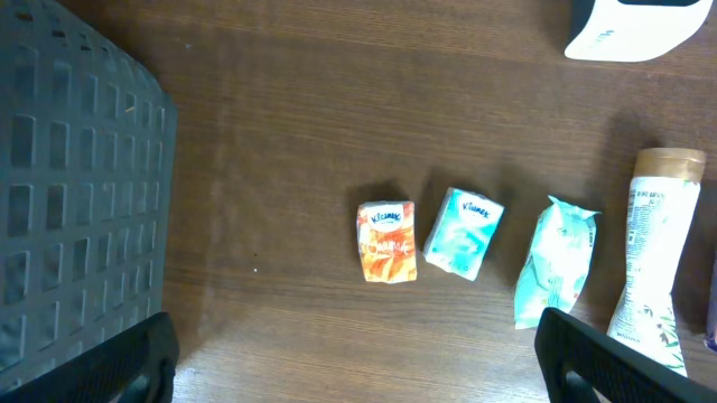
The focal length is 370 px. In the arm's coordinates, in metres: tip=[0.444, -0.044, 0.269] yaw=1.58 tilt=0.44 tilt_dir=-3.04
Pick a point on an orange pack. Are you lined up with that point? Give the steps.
Orange pack: pixel (384, 222)
Spot straight below the gripper: (370, 231)
Error right in the image ≈ 0.013 m
Error up in the image ≈ 0.009 m
Image right, in the arm's axes = (cos(yaw), sin(yaw)) = (cos(1.58), sin(1.58)) = (-0.009, 1.000)
Image up, in the arm's axes = (-sin(yaw), cos(yaw)) = (-1.000, -0.009)
Move = error right * image right + error up * image up = 0.013 * (-0.009, 1.000) + 0.009 * (-1.000, -0.009) = (-0.009, 0.013) m
New position = tip + move = (0.444, -0.044) + (-0.009, 0.013) = (0.435, -0.031) m
Length of the move = sqrt((-0.009)^2 + 0.013^2) = 0.016 m
Lined up (within 0.02 m)? 0.016 < 0.02, so yes
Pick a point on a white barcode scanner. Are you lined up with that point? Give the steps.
White barcode scanner: pixel (623, 29)
Spot straight below the gripper: (370, 231)
Error right in the image ≈ 0.210 m
Error up in the image ≈ 0.174 m
Image right, in the arm's axes = (cos(yaw), sin(yaw)) = (cos(1.58), sin(1.58)) = (-0.009, 1.000)
Image up, in the arm's axes = (-sin(yaw), cos(yaw)) = (-1.000, -0.009)
Move = error right * image right + error up * image up = 0.210 * (-0.009, 1.000) + 0.174 * (-1.000, -0.009) = (-0.176, 0.208) m
New position = tip + move = (0.444, -0.044) + (-0.176, 0.208) = (0.268, 0.164) m
Length of the move = sqrt((-0.176)^2 + 0.208^2) = 0.272 m
Lined up (within 0.02 m)? 0.272 >= 0.02, so no
